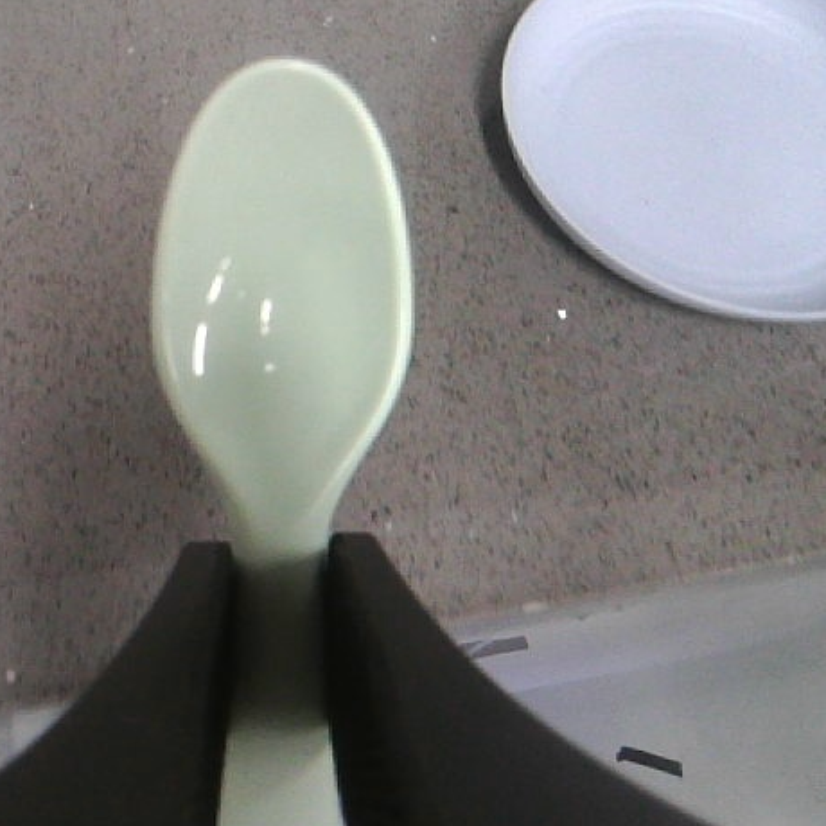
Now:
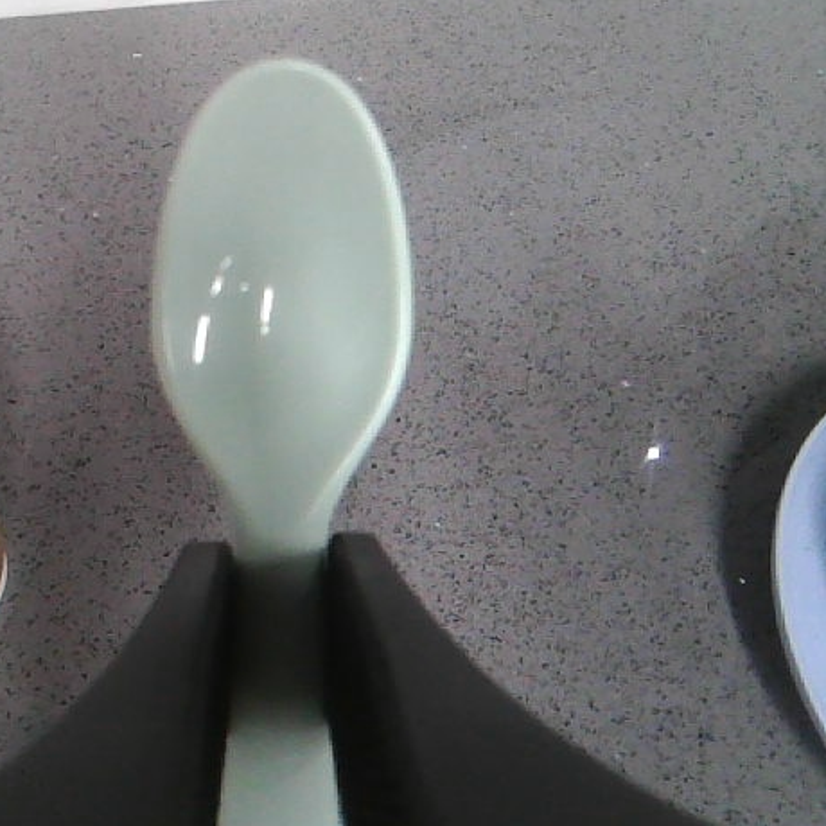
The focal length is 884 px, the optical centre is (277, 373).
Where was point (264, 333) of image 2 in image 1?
moved
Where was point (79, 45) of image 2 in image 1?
out of view
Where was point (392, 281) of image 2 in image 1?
moved
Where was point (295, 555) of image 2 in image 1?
moved
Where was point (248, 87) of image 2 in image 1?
moved
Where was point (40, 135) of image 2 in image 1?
out of view
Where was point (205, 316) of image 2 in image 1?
moved
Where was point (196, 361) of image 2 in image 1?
moved
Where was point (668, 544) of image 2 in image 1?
[437, 92]
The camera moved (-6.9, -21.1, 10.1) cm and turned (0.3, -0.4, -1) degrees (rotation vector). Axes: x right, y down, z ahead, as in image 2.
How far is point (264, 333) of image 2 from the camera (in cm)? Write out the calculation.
In image 1: it moved, so can't triangulate
Depth ≈ 11.6 cm
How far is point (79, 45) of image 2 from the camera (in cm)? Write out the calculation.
In image 1: out of view, so can't triangulate
Depth ≈ 46.9 cm
